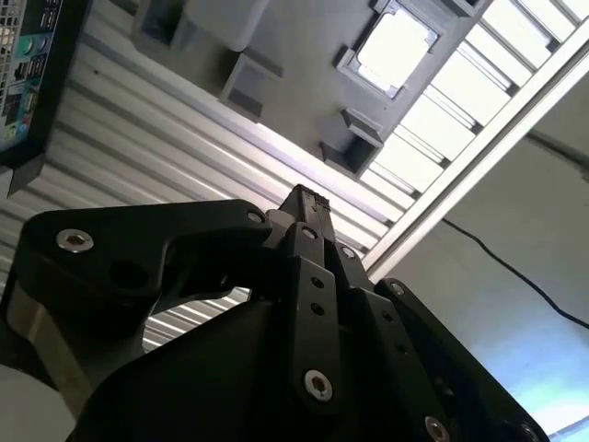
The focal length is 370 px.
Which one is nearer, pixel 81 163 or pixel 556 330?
pixel 81 163

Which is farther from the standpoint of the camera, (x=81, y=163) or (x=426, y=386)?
(x=81, y=163)

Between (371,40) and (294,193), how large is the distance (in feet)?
0.571

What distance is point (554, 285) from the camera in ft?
5.121

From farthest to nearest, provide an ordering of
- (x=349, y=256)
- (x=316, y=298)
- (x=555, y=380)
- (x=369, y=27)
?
(x=555, y=380)
(x=369, y=27)
(x=349, y=256)
(x=316, y=298)

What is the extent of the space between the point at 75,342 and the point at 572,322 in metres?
2.158

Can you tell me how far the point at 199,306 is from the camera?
42.6 cm

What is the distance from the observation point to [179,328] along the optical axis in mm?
446

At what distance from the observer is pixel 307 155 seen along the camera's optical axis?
1.089 feet

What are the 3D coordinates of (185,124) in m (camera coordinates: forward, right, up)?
(0.316, -0.094, 0.083)

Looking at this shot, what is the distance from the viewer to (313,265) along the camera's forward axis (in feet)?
0.320

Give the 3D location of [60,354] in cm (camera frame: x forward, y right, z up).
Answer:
(6.4, -4.2, -2.4)

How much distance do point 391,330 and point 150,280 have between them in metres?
0.056

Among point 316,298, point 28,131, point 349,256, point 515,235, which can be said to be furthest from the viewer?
point 515,235

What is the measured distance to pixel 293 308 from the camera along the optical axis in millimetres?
79

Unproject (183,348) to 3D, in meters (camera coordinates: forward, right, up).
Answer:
(0.067, -0.020, -0.024)

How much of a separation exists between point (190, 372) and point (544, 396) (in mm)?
2570

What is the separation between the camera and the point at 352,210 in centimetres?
36.4

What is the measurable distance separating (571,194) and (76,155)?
1.563m

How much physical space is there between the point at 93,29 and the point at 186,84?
77 millimetres

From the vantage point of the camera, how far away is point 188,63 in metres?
0.285

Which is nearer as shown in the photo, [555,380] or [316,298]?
[316,298]

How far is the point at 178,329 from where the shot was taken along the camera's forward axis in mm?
447
